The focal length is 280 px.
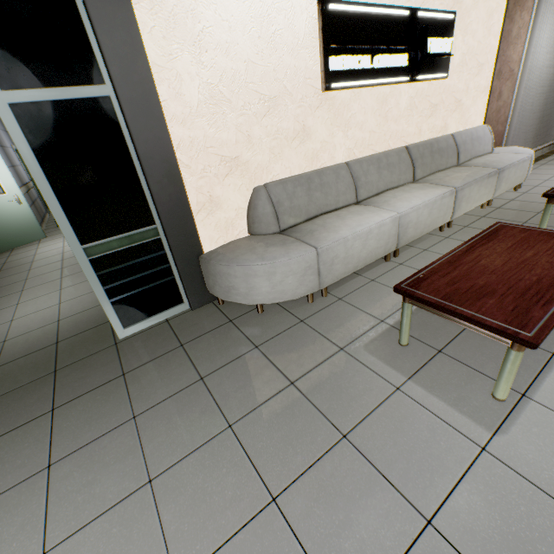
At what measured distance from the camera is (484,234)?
246 centimetres

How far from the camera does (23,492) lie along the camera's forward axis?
5.19 feet

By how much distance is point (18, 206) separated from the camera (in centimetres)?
613

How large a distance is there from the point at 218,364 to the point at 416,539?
1.56 meters

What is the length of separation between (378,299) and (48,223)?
31.9 feet

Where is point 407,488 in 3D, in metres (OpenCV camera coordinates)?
(0.63, 1.03, 1.35)

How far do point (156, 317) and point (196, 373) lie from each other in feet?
3.19

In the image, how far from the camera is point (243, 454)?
1.60 meters

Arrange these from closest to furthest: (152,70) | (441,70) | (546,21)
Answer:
(152,70) < (441,70) < (546,21)

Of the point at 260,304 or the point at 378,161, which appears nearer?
the point at 260,304

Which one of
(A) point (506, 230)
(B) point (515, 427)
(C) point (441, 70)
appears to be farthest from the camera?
(C) point (441, 70)

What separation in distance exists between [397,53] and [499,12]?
2.68 m

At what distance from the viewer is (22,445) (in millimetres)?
1850

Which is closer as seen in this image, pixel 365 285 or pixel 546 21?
pixel 365 285

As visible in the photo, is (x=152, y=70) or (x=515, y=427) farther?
(x=152, y=70)

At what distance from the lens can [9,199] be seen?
19.7 ft

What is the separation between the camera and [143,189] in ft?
8.02

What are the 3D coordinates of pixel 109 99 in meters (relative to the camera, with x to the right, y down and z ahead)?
(-1.28, -1.36, 2.12)

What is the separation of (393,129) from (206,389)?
13.3 feet

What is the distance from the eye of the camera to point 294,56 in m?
2.75

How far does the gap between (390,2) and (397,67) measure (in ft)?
2.08

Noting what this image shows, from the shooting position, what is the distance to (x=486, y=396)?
1.70 m

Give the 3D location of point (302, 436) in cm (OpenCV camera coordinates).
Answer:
(15, 95, 164)
